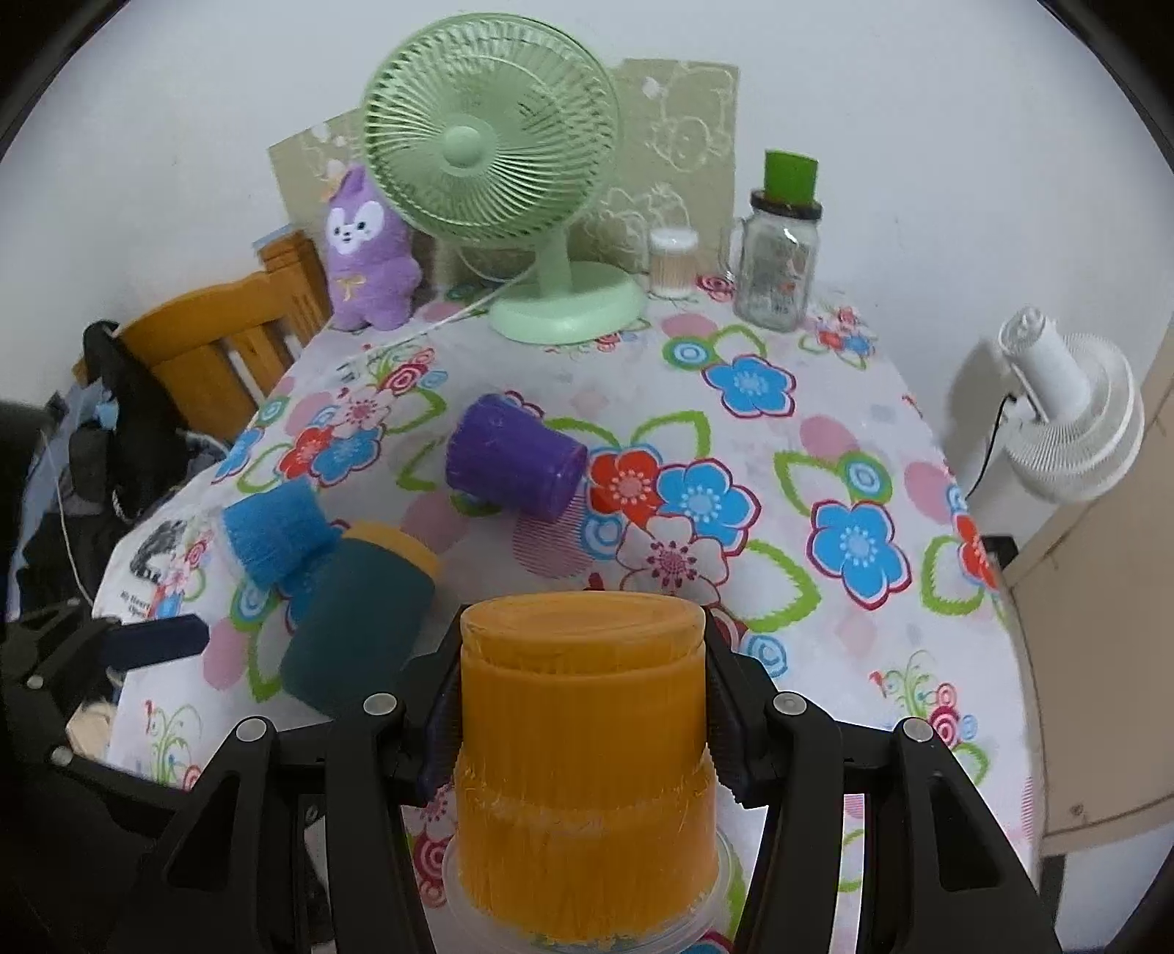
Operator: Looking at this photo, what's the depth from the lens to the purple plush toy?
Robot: About 0.442 meters from the camera.
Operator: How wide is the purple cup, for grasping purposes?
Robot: I'd say 0.084 meters.
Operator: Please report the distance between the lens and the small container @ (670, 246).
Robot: 0.427 meters.
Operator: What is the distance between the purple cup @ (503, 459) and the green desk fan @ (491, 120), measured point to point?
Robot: That's roughly 0.244 meters.
